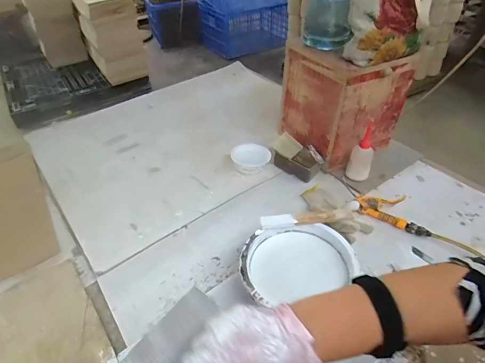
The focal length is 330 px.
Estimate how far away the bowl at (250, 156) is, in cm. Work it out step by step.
Endpoints: (230, 156), (271, 156)
Actual size ≈ 12.2 cm
Size in the image = 271 - 230 = 41 px
Distance from the camera = focal length · actual size / size in the image = 330 · 12.2 / 41 = 98.2 cm
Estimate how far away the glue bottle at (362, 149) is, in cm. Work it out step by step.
Endpoints: (372, 123), (352, 180)
Actual size ≈ 16.7 cm
Size in the image = √((372 - 352)² + (180 - 123)²) = 60 px
Distance from the camera = focal length · actual size / size in the image = 330 · 16.7 / 60 = 91.8 cm
